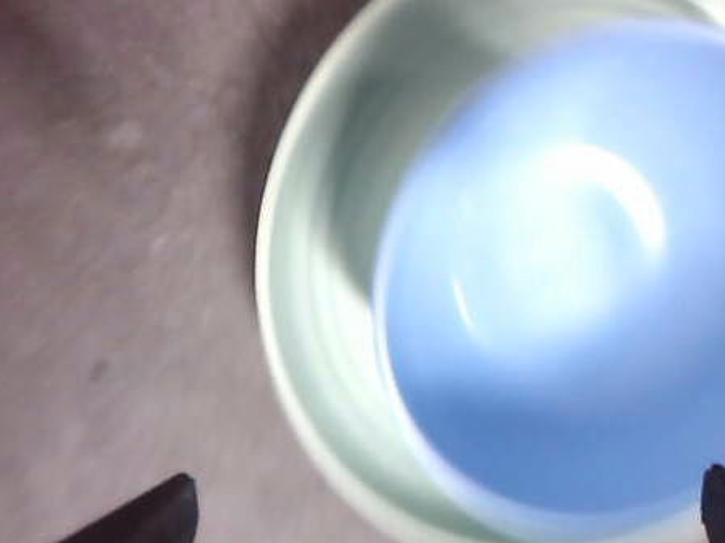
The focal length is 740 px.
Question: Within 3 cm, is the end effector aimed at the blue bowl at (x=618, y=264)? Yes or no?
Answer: No

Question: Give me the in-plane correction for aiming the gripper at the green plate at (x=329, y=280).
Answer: Left: 3.7 cm, up: 0.4 cm

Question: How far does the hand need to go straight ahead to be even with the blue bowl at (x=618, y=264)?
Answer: Approx. 12.5 cm

